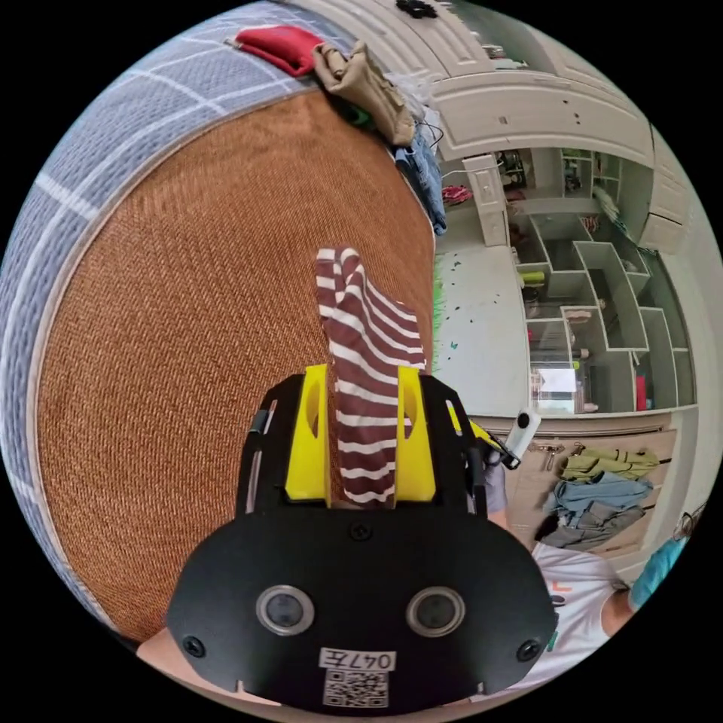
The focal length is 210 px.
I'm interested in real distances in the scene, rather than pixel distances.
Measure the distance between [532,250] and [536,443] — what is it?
94.09 inches

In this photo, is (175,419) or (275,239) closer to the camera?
(175,419)

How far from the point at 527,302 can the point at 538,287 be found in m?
0.27

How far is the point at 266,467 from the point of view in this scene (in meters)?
0.07

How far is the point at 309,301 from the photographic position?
0.32 m

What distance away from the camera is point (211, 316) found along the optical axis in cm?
19.1

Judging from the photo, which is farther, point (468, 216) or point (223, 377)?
point (468, 216)

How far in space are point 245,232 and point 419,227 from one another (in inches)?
32.40

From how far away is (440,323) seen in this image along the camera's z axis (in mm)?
2187

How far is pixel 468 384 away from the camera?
1.86 m

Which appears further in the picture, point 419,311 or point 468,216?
point 468,216

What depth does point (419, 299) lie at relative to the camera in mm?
737

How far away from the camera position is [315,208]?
1.035 ft

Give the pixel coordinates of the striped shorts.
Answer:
(367, 353)

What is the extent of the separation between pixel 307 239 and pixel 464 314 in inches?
84.24

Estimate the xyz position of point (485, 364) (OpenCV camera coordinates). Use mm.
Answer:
(1161, -27, 1822)

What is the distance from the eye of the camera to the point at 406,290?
24.97 inches

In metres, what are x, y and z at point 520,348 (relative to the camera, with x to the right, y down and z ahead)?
(1.477, -0.182, 1.671)
